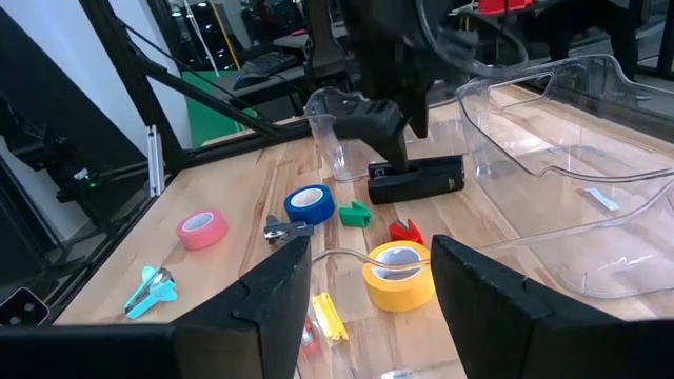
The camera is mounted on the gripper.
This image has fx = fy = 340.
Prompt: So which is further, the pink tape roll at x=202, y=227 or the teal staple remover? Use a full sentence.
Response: Looking at the pink tape roll at x=202, y=227 and the teal staple remover, the one further back is the pink tape roll.

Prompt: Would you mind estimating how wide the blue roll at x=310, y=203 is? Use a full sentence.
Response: The real width of the blue roll at x=310, y=203 is roughly 5.8 cm.

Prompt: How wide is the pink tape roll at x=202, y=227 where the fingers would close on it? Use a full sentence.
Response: Edge to edge, the pink tape roll at x=202, y=227 spans 5.8 cm.

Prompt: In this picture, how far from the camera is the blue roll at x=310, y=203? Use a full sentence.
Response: Looking through the camera, the blue roll at x=310, y=203 is about 43.4 cm away.

